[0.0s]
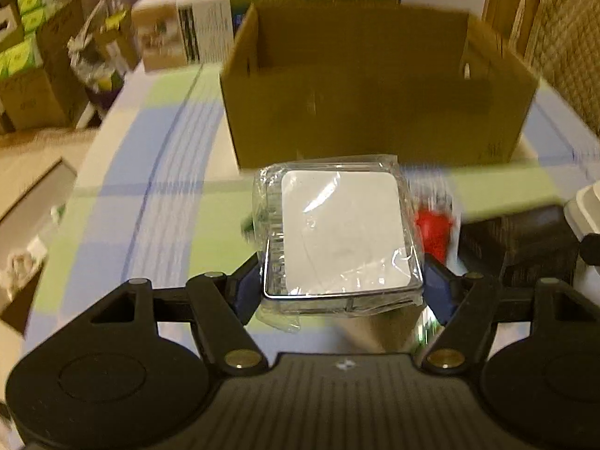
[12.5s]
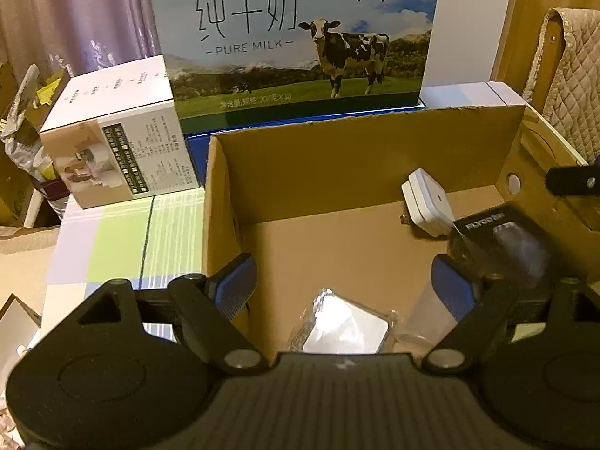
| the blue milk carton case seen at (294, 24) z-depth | 291 mm |
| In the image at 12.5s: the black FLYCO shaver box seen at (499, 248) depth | 300 mm |
